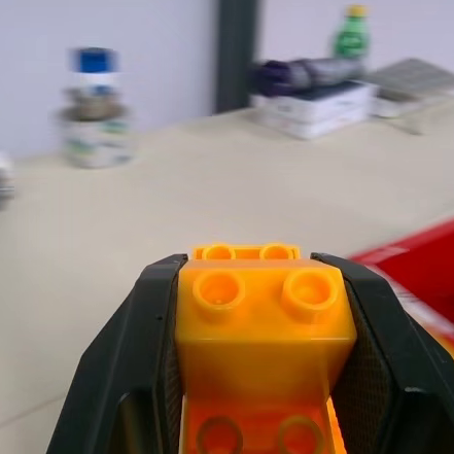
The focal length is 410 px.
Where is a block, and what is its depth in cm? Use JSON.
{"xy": [263, 336], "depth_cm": 7.0}
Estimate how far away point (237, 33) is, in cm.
77.8
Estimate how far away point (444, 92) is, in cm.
72.3
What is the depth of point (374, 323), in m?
0.067
